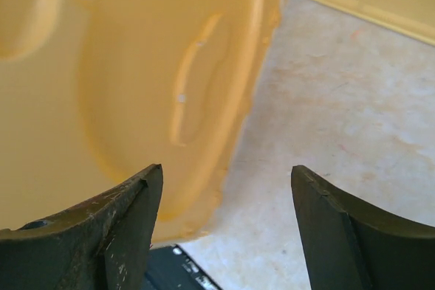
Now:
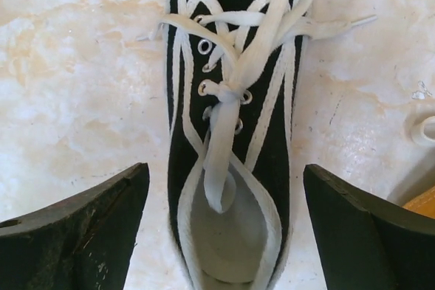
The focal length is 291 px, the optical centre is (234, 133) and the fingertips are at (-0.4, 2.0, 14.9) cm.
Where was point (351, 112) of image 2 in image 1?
[410, 165]
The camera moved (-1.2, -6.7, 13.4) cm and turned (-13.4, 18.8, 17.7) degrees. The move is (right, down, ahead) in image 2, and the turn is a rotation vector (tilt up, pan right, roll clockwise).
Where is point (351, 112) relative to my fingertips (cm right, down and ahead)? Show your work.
In image 1: (410, 165)
Lens distortion: small
With the camera's turn undone = (410, 165) rotated by (13.4, -18.8, -17.7) degrees = (292, 62)
Disparity in x = 292 − 351 = -59 px
Pixels from centre = 292 − 234 = 58 px
Depth = (focal length × move right − pixels from centre × move ahead) / disparity = (291 × (-1.2) − 58 × 13.4) / (-59) = (-349.2 − 777.2) / (-59) = -1126.4 / (-59) = 19.1 cm
Right of the camera = (x − centre x) × depth / focal length = (351 − 234) × 19.1 / 291 = 7.7 cm
Down from the camera = (y − centre y) × depth / focal length = (112 − 133) × 19.1 / 291 = -1.4 cm
From the fingertips = (right, down, depth) − fingertips = (7.7, -1.4, 19.1) − (-0.4, 2.0, 14.9) = (8.1, -3.4, 4.2) cm
Would the fingertips close on that exact spot? no
